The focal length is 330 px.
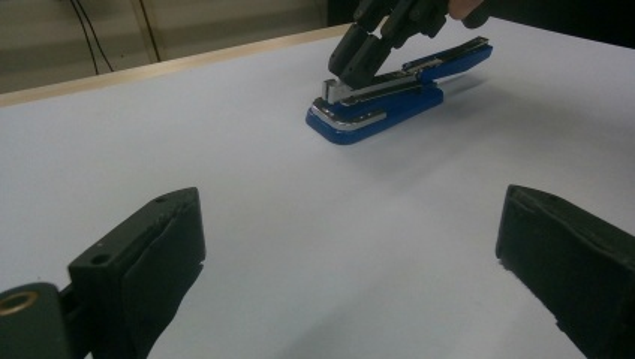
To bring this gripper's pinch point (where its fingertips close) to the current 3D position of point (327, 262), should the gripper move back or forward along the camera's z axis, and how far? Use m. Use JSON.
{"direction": "forward", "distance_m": 0.062}

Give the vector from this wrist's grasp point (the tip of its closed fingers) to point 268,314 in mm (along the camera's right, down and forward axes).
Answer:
(-33, 57, 40)

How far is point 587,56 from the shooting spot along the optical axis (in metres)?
0.419

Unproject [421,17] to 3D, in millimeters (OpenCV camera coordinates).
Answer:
(75, -118, 233)

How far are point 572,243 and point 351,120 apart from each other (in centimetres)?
20.0

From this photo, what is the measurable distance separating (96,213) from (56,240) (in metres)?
0.024

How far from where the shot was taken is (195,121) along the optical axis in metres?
0.283

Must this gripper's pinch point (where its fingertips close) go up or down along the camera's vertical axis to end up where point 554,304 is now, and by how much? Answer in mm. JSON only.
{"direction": "down", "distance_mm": 22}

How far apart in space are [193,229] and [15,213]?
7.53 inches

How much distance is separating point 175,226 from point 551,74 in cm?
44.5

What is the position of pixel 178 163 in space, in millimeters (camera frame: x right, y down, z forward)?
(-102, -12, 239)

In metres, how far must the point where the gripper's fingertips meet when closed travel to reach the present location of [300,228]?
0.085

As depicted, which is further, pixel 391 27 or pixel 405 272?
pixel 391 27

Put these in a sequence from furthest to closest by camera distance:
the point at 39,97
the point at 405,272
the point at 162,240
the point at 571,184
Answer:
the point at 39,97 > the point at 571,184 > the point at 405,272 > the point at 162,240

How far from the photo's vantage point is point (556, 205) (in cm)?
7.9

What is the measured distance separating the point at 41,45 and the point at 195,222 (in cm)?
138.2

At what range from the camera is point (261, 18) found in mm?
1536

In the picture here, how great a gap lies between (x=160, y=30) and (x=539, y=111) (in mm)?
1406

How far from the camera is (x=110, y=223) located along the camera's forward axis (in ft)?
0.636

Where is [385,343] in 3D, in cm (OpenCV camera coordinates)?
(3.0, 7.3, 14.4)

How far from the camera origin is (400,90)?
11.25 inches

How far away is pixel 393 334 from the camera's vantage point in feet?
0.483

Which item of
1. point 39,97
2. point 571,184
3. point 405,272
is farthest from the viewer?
point 39,97

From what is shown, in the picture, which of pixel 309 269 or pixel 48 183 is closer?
pixel 309 269

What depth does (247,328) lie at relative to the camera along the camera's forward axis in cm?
14.9

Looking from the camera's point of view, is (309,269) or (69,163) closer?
(309,269)

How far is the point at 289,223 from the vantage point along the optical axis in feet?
0.644
